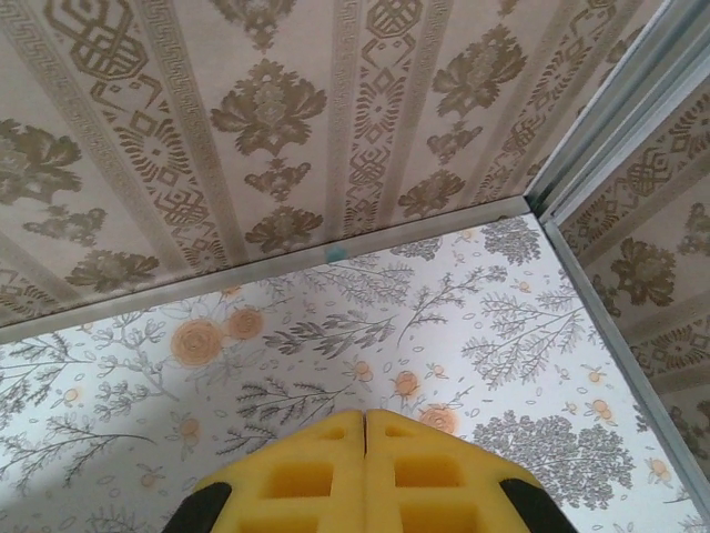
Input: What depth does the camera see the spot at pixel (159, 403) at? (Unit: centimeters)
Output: 33 cm
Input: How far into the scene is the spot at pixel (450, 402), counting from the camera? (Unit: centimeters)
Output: 35 cm
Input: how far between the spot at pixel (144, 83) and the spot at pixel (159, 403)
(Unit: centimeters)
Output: 23 cm
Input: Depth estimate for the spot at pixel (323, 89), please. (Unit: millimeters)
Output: 256 mm
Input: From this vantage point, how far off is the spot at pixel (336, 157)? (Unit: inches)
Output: 12 in
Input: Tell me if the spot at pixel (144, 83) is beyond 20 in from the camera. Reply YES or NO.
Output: NO
